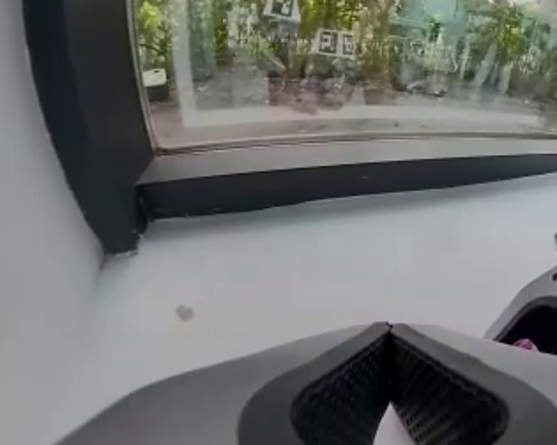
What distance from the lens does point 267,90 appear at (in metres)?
0.345

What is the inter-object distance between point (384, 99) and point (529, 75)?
0.308 metres

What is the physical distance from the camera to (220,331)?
0.232 m

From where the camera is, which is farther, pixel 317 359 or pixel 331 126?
pixel 331 126

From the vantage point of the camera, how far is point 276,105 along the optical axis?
356mm

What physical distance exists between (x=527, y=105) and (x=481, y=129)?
12.7 centimetres

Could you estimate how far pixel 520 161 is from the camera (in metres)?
0.310

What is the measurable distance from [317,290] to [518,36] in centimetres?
51.1

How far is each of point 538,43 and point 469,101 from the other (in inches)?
7.47

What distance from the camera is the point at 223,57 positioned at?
320 mm

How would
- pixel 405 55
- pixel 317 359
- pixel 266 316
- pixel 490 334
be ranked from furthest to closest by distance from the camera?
1. pixel 405 55
2. pixel 266 316
3. pixel 490 334
4. pixel 317 359

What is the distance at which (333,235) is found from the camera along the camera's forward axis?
298 mm

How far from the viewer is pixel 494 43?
27.3 centimetres

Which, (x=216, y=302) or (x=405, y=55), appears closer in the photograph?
(x=216, y=302)

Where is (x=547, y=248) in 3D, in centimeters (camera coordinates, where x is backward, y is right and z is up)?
(-22.1, 32.5, -4.3)

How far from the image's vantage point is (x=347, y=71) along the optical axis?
32.5 cm

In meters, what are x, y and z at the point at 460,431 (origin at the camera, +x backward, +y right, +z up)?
(-0.056, 0.046, -0.065)

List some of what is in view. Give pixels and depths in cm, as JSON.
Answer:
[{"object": "sill", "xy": [347, 260], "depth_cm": 27.0}]
